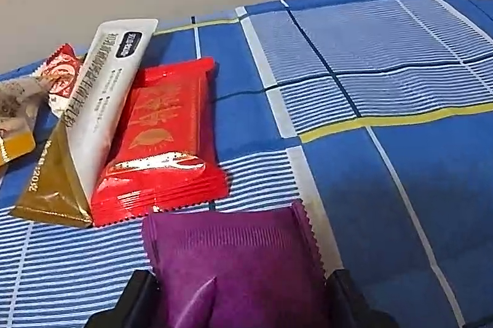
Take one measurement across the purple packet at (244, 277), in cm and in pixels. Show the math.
True size ≈ 5.1 cm
Edge pixels: (160, 285), (322, 270)
Apparent size = sqrt((322 - 160)^2 + (285 - 270)^2) = 163 px
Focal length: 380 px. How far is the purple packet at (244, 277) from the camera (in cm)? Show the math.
Distance from the camera = focal length * true size / apparent size = 380 * 5.1 / 163 = 11.9 cm
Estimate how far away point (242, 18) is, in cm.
28.6
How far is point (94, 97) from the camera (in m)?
0.20
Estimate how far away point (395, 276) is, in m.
0.12
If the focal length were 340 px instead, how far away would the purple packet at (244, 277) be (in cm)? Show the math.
Distance from the camera = focal length * true size / apparent size = 340 * 5.1 / 163 = 10.6 cm
